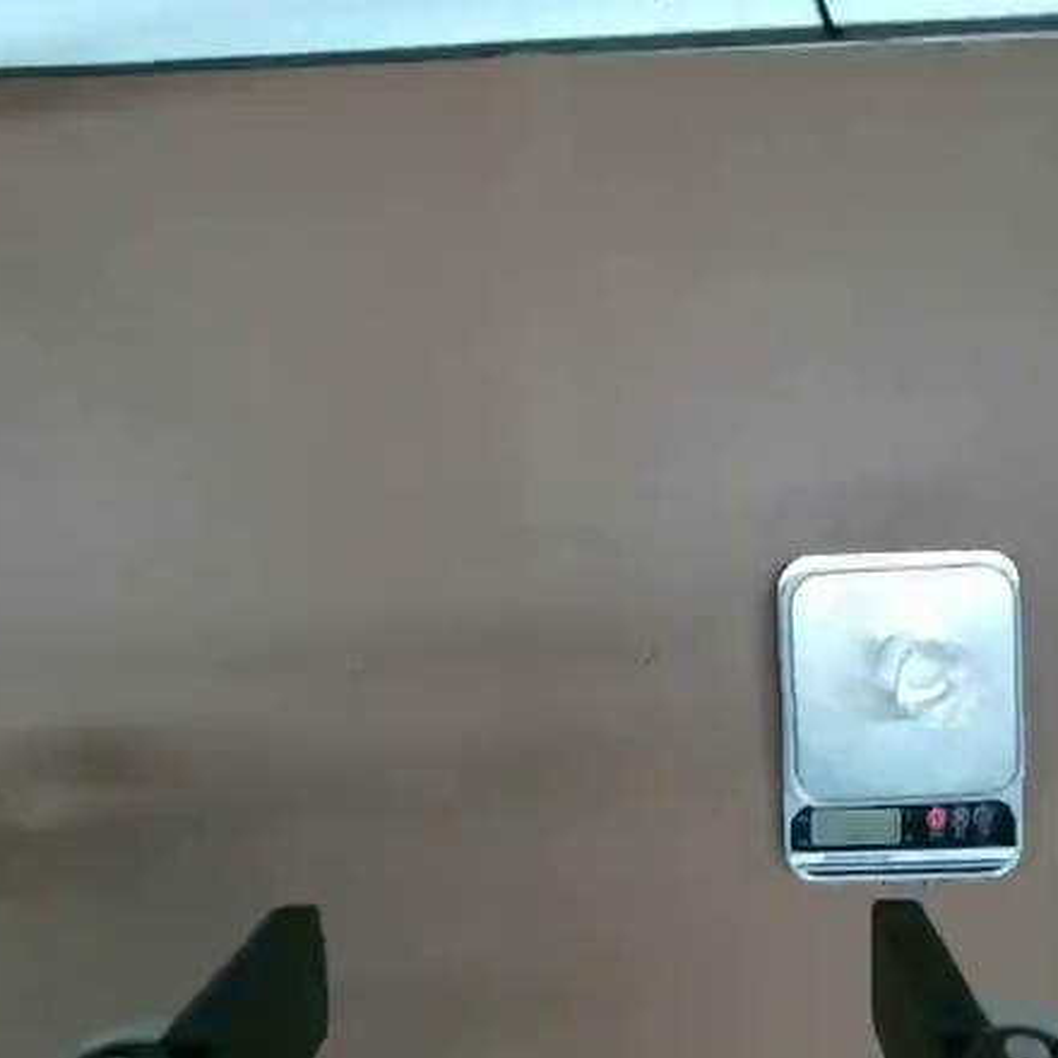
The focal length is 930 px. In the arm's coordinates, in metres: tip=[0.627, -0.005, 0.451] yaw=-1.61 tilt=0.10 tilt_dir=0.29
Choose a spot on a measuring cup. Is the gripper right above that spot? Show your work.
Measuring cup: at (929, 679)
Where the gripper would land: (668, 650)
Offset right in the image ≈ 0.157 m
Offset up in the image ≈ -0.014 m
Image right, in the arm's axes = (cos(yaw), sin(yaw)) = (cos(-1.61), sin(-1.61)) = (-0.039, -0.999)
Image up, in the arm's axes = (-sin(yaw), cos(yaw)) = (0.999, -0.039)
Move = offset right · image right + offset up · image up = 0.157 · (-0.039, -0.999) + (-0.014) · (0.999, -0.039) = (-0.020, -0.156) m
Target = tip + move = (0.627, -0.005) + (-0.020, -0.156) = (0.607, -0.161) m
Length of the move = √((-0.020)² + (-0.156)²) = 0.157 m
Lined up (within 0.02 m)? 0.157 ≥ 0.02, so no
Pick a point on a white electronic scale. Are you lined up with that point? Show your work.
White electronic scale: at (905, 765)
Where the gripper would land: (668, 650)
Offset right in the image ≈ 0.144 m
Offset up in the image ≈ -0.067 m
Image right, in the arm's axes = (cos(yaw), sin(yaw)) = (cos(-1.61), sin(-1.61)) = (-0.039, -0.999)
Image up, in the arm's axes = (-sin(yaw), cos(yaw)) = (0.999, -0.039)
Move = offset right · image right + offset up · image up = 0.144 · (-0.039, -0.999) + (-0.067) · (0.999, -0.039) = (-0.073, -0.141) m
Target = tip + move = (0.627, -0.005) + (-0.073, -0.141) = (0.554, -0.146) m
Length of the move = √((-0.073)² + (-0.141)²) = 0.159 m
Lined up (within 0.02 m)? 0.159 ≥ 0.02, so no
